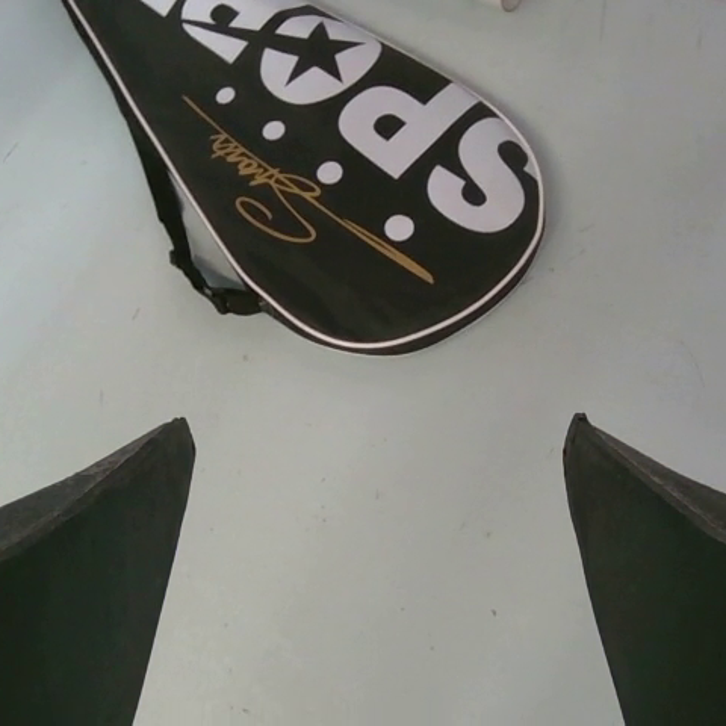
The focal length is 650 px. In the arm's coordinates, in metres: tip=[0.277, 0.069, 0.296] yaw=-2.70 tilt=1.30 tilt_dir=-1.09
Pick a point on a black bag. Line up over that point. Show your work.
Black bag: at (353, 174)
Where the gripper would land: (450, 568)
Error right in the picture ~ -0.059 m
Error up in the picture ~ 0.282 m
Picture right, in the arm's axes = (cos(yaw), sin(yaw)) = (cos(-2.70), sin(-2.70)) = (-0.904, -0.427)
Picture up, in the arm's axes = (-sin(yaw), cos(yaw)) = (0.427, -0.904)
Move = error right * picture right + error up * picture up = -0.059 * (-0.904, -0.427) + 0.282 * (0.427, -0.904) = (0.174, -0.230) m
Goal = tip + move = (0.277, 0.069) + (0.174, -0.230) = (0.451, -0.161) m
Distance to move = sqrt(0.174**2 + (-0.230)**2) = 0.288 m
Lined up already (within 0.02 m)? 0.288 >= 0.02, so no
